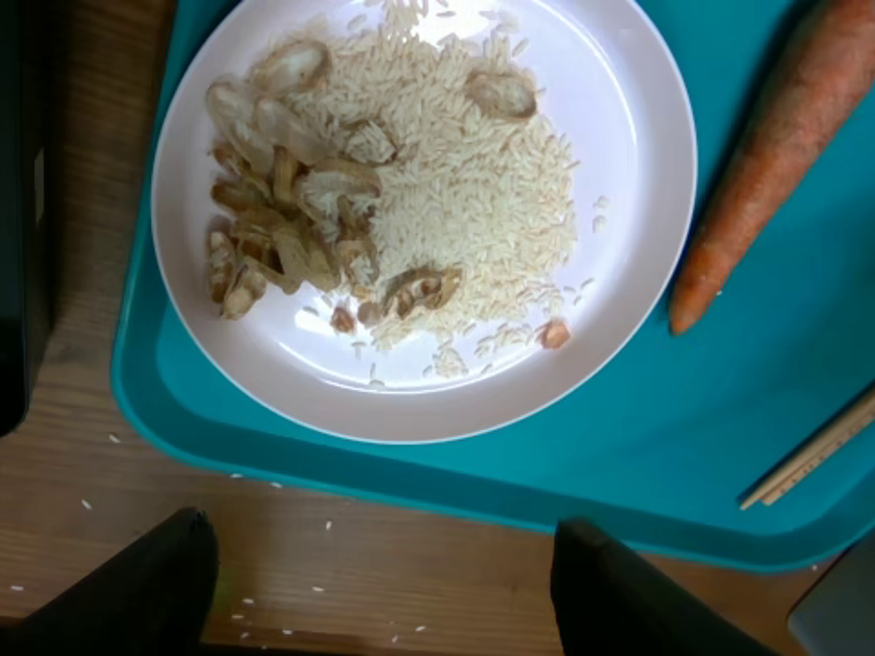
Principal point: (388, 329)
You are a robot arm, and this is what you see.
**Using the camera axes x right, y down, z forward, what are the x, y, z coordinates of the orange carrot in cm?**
(13.8, -8.4, 18.2)

